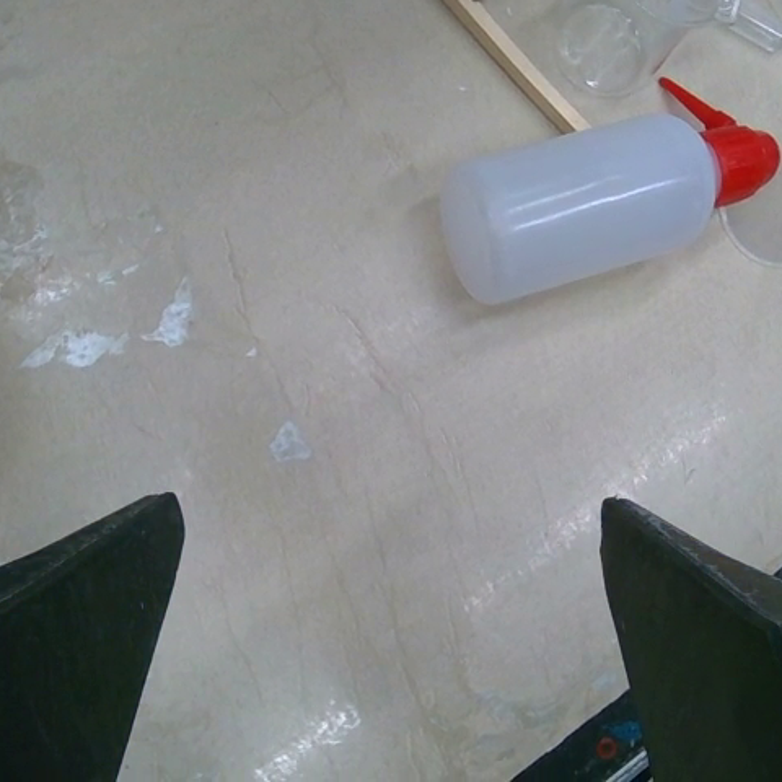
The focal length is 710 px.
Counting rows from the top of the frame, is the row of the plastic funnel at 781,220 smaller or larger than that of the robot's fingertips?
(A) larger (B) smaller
(B) smaller
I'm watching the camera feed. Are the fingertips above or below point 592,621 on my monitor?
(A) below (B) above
(B) above
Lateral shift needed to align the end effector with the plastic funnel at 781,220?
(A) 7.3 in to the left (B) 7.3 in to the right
(B) 7.3 in to the right
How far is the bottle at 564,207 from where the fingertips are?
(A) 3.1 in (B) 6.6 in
(B) 6.6 in
